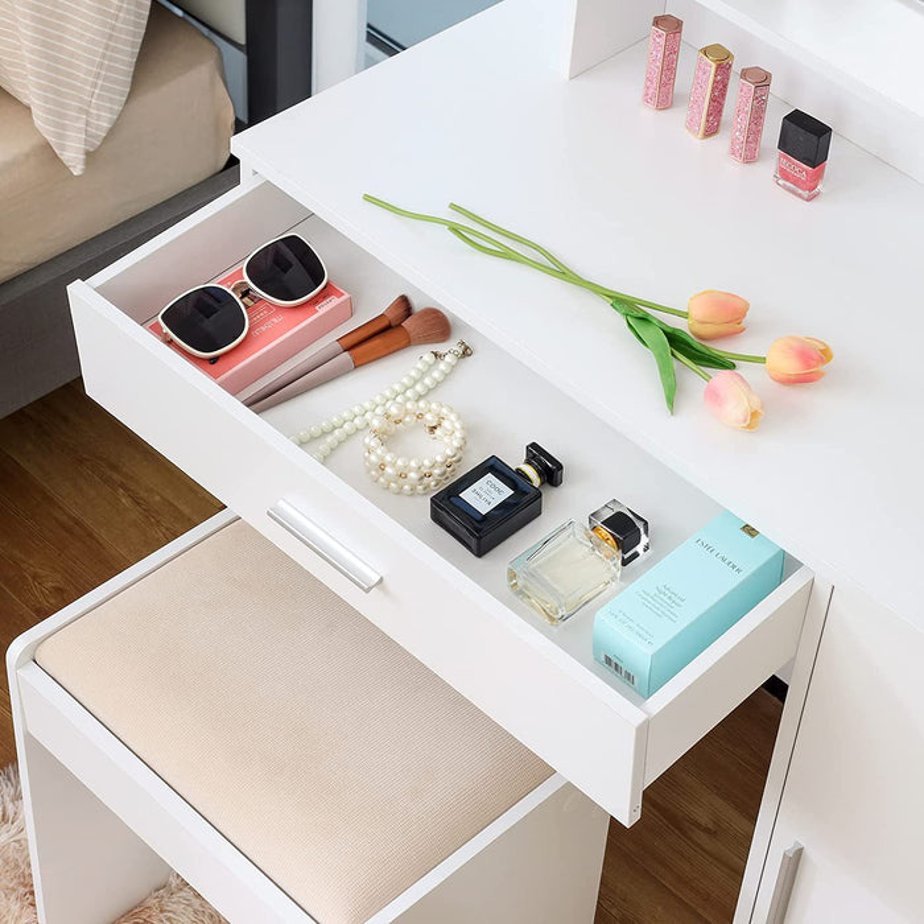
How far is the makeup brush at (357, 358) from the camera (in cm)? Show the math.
Edge pixels: (249, 406), (451, 327)
Actual size across the view ≈ 18.8 cm
Size in the image = √((451 − 249)² + (406 − 327)²) = 217 px
Focal length ≈ 1520 px
Depth = focal length × actual size / size in the image = 1520 × 18.8 / 217 = 131.7 cm
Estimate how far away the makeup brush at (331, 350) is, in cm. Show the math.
Edge pixels: (247, 406), (410, 299)
Actual size across the view ≈ 16.9 cm
Size in the image = √((410 − 247)² + (406 − 299)²) = 195 px
Depth = focal length × actual size / size in the image = 1520 × 16.9 / 195 = 131.7 cm
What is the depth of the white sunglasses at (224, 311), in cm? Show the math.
Edge pixels: (169, 341), (316, 252)
Actual size across the view ≈ 14.9 cm
Size in the image = √((316 − 169)² + (341 − 252)²) = 172 px
Depth = focal length × actual size / size in the image = 1520 × 14.9 / 172 = 131.7 cm
